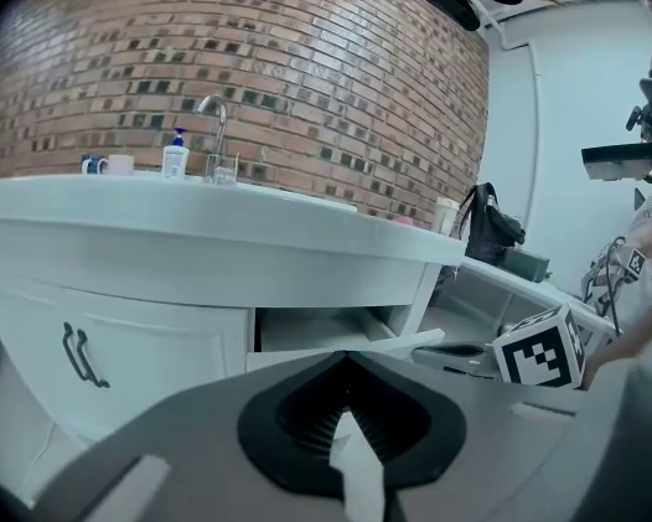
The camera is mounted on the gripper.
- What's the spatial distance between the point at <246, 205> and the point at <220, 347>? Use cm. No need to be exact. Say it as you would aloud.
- Twenty-one centimetres.
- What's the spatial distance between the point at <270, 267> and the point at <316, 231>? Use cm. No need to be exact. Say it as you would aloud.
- Seven centimetres.
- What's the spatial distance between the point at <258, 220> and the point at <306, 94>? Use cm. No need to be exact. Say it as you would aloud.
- Sixty-seven centimetres.
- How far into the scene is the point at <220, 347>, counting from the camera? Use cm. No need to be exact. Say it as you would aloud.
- Twenty-four centimetres.
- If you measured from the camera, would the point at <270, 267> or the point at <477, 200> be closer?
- The point at <270, 267>.
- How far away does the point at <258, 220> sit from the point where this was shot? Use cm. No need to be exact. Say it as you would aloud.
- Seventeen centimetres.
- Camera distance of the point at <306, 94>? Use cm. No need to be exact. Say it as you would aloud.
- Fifty-five centimetres.
